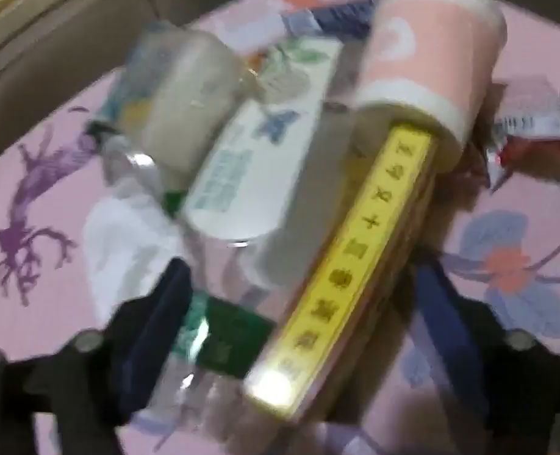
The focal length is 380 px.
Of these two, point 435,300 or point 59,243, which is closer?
point 435,300

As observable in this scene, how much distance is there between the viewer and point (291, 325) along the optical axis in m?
0.110

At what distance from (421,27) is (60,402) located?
6.75 inches

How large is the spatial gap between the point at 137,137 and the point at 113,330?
10.5 cm

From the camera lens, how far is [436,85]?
12.8 cm

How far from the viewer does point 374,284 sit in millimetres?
114

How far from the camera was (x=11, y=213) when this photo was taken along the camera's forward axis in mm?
282

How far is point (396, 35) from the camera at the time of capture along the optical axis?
0.136m

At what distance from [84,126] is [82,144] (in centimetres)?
3.0

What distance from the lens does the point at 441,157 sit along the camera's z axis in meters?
0.142

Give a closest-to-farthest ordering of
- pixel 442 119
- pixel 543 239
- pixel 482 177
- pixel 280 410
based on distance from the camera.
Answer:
pixel 280 410, pixel 442 119, pixel 543 239, pixel 482 177

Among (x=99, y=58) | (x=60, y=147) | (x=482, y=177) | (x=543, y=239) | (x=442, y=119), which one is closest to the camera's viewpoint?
(x=442, y=119)

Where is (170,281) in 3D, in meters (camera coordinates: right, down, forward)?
(-0.031, 0.016, 0.102)

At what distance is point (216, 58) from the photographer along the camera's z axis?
15.9cm

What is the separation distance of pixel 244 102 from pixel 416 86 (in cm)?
7.8

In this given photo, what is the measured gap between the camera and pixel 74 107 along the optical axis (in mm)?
355

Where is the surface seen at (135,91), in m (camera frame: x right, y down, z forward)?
(-0.074, -0.066, 0.170)

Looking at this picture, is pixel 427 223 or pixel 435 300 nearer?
pixel 435 300

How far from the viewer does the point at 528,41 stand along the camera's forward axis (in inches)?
8.89

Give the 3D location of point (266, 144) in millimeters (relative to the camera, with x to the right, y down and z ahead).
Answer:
(-5, -34, 152)

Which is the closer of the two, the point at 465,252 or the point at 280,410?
the point at 280,410

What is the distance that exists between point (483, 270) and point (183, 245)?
0.160 metres

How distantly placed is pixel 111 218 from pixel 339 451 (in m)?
0.199
